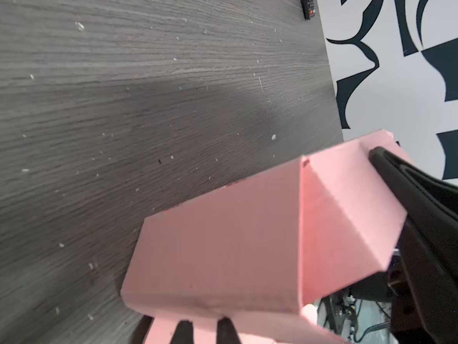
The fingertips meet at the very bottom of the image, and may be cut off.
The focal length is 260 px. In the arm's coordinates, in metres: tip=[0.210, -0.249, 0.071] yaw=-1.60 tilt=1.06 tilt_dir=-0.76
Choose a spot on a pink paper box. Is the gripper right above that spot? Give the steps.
Pink paper box: at (277, 239)
Going straight down, the gripper lands at: (115, 314)
Offset right in the picture: about -0.003 m
Offset up in the picture: about 0.032 m
Picture right, in the arm's axes = (cos(yaw), sin(yaw)) = (cos(-1.60), sin(-1.60)) = (-0.029, -1.000)
Picture up, in the arm's axes = (-sin(yaw), cos(yaw)) = (1.000, -0.029)
Move = offset right * picture right + offset up * picture up = -0.003 * (-0.029, -1.000) + 0.032 * (1.000, -0.029) = (0.032, 0.002) m
Target = tip + move = (0.210, -0.249) + (0.032, 0.002) = (0.242, -0.247) m
Length of the move = sqrt(0.032^2 + 0.002^2) = 0.032 m
Lined up (within 0.02 m)? 0.032 >= 0.02, so no
